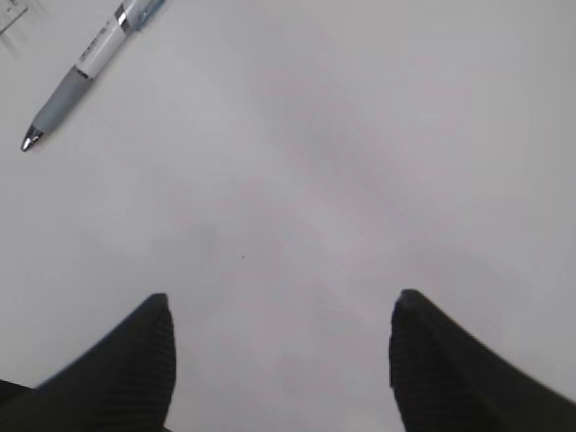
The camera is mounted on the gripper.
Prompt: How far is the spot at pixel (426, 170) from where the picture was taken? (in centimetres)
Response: Estimated at 27.3 centimetres.

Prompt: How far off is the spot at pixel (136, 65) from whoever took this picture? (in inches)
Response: Maybe 10.3 inches.

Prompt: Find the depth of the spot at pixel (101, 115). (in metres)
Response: Roughly 0.266 metres.

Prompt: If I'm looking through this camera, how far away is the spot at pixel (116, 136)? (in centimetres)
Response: About 26.8 centimetres.

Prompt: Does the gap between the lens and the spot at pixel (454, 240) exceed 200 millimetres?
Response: Yes.

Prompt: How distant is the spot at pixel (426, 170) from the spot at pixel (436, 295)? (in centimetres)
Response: Estimated: 7.5 centimetres.

